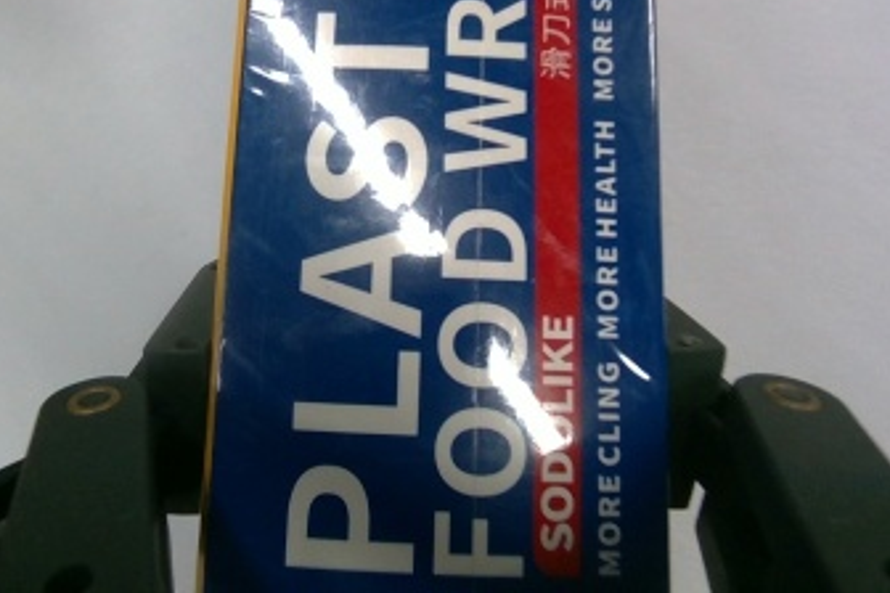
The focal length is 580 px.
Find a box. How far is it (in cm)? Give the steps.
Position in the image: (435, 448)
Opposite edges: (221, 275), (660, 275)
Apparent size = 660 - 221 = 439 px
Real size ~ 5.6 cm
Depth = focal length * real size / apparent size = 580 * 5.6 / 439 = 7.4 cm
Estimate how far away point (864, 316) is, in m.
0.153
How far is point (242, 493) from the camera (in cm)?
7.0
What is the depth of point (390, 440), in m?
0.070
